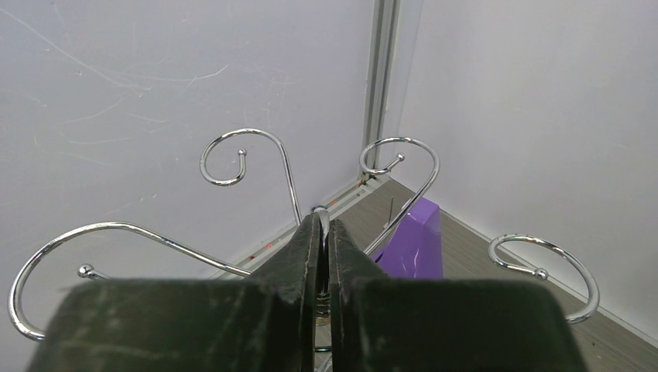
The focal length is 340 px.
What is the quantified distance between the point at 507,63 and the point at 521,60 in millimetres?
18

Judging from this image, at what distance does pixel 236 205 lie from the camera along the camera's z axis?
0.545 metres

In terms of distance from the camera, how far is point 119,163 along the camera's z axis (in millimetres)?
379

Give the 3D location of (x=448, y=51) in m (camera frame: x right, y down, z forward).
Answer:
(0.180, -0.209, 0.514)

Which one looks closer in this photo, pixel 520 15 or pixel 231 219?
pixel 520 15

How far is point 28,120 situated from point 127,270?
23.6 centimetres

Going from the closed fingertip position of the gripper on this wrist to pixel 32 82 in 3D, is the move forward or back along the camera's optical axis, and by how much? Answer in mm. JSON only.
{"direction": "forward", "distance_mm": 143}

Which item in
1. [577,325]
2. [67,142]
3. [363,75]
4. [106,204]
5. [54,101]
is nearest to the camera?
[54,101]

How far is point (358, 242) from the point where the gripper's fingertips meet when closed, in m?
0.447

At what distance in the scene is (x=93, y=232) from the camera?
39.8 centimetres

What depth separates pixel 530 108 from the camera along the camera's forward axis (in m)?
0.463

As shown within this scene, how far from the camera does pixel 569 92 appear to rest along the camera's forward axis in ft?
1.380

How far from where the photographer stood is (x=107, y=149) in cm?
36.2

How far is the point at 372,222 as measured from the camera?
621 mm

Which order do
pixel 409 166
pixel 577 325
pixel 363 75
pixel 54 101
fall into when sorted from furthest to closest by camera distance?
pixel 409 166
pixel 363 75
pixel 577 325
pixel 54 101

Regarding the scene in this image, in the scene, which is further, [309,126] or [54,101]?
[309,126]

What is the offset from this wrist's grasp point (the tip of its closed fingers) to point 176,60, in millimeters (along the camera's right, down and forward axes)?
(-167, -157, 217)

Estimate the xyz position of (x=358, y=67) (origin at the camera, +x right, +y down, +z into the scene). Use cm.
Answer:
(4.8, -20.8, 58.0)

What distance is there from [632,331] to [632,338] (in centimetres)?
1.3

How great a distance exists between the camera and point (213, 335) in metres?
0.031

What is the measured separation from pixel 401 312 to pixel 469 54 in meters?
0.541

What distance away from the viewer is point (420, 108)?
0.598 metres

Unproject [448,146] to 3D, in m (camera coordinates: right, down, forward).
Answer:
(0.207, -0.072, 0.589)

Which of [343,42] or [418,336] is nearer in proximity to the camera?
[418,336]

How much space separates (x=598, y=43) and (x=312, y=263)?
46.2 cm

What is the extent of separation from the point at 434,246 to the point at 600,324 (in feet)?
1.012

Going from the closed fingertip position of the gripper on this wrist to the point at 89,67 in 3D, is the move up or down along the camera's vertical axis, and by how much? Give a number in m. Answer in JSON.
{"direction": "up", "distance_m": 0.130}
